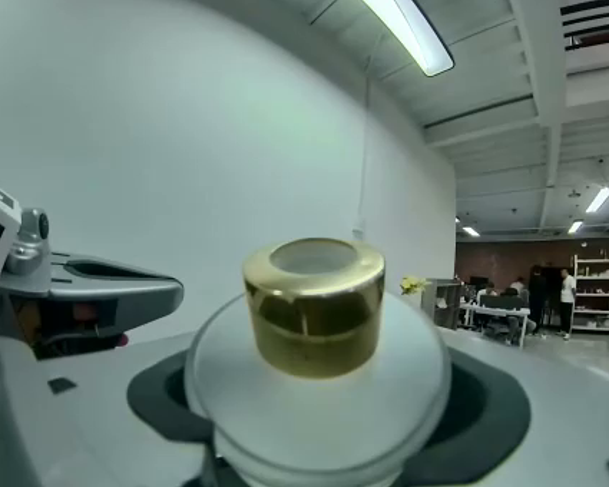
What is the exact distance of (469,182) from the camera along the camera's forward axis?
255.1 cm

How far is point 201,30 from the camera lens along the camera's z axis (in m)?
0.629

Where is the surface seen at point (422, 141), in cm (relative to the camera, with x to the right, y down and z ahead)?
(113.9, -97.8, 177.2)

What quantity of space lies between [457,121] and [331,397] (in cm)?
251.7

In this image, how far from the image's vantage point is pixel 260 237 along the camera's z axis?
912 millimetres

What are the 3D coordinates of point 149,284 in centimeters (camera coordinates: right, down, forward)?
(-11.0, 3.1, 13.7)

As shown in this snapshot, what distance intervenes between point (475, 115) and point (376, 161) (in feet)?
4.441

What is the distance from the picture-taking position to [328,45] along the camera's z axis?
105.6cm

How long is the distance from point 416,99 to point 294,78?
1.308m

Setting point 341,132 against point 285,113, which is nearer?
point 285,113

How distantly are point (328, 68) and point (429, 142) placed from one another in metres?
1.358

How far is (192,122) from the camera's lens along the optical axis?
27.43 inches

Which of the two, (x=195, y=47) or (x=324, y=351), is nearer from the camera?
(x=324, y=351)

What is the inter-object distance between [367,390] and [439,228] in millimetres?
2369

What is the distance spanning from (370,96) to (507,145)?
1.833 meters

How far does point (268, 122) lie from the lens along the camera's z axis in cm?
88.4

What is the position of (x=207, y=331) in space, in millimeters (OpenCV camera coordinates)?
(-42, 39, 88)

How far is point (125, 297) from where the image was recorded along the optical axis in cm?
11.4

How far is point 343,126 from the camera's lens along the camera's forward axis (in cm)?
116.0

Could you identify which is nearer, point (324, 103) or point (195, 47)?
point (195, 47)

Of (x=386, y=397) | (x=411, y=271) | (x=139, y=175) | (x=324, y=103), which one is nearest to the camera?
(x=386, y=397)

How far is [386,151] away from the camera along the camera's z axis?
56.01 inches

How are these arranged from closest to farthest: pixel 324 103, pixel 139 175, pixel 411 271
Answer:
pixel 139 175 → pixel 324 103 → pixel 411 271
